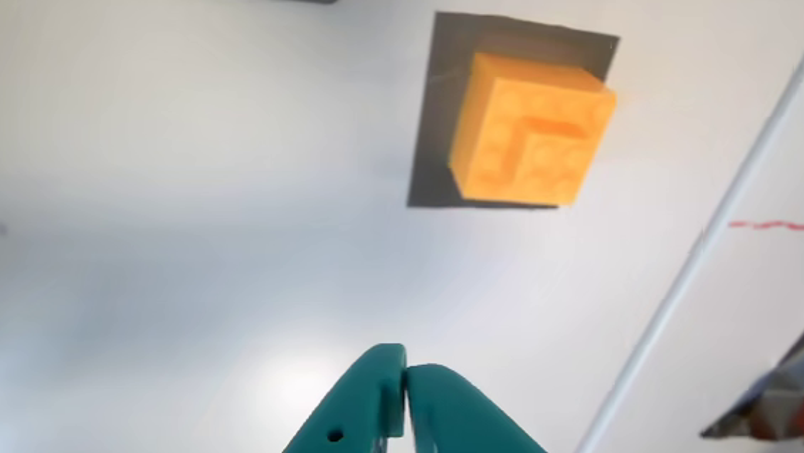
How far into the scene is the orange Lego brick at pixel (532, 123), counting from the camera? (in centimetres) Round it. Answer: about 11 centimetres
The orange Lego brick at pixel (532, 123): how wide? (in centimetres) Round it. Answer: about 3 centimetres
